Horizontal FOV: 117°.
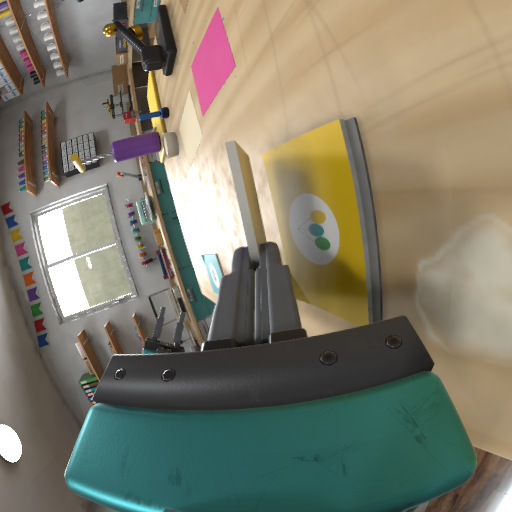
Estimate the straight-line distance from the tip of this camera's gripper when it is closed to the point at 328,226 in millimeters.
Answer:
63

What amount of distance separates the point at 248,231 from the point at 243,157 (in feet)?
0.176

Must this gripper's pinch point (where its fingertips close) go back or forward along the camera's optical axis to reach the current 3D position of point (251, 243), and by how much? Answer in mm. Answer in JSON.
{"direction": "back", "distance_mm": 21}

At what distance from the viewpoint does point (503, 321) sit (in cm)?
7.8

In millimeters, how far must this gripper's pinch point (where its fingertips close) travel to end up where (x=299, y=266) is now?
87

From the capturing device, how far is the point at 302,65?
0.478ft

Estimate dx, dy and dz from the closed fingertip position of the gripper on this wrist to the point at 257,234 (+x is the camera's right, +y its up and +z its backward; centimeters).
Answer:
(-0.1, 1.8, 0.6)

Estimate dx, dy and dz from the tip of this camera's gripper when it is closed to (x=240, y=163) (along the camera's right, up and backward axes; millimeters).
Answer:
(-10, 53, 30)

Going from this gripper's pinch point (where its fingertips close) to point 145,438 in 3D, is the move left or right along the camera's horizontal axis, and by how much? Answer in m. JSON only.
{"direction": "left", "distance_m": 0.028}

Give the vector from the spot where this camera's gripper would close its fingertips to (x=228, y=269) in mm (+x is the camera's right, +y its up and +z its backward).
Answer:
(-55, -21, -324)

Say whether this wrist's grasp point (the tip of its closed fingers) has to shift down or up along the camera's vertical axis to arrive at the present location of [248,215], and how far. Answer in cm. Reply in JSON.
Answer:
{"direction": "up", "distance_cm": 2.6}

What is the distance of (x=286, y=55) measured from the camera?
0.505 ft

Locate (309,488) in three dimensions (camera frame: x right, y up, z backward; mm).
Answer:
(9, -41, -30)

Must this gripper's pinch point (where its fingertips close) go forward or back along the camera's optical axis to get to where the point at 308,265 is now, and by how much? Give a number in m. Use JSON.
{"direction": "forward", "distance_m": 0.064}

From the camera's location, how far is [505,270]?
2.95 inches

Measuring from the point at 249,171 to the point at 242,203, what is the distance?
0.067 meters

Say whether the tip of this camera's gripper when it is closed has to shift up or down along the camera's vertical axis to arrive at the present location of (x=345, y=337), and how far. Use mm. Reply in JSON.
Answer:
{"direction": "down", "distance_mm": 17}

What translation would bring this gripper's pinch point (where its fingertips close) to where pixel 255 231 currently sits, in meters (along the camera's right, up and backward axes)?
(-0.002, 0.019, 0.016)

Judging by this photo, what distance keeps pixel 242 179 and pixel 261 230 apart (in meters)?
0.073

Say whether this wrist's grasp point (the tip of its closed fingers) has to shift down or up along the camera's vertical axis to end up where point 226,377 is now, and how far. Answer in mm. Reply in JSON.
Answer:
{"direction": "down", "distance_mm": 26}
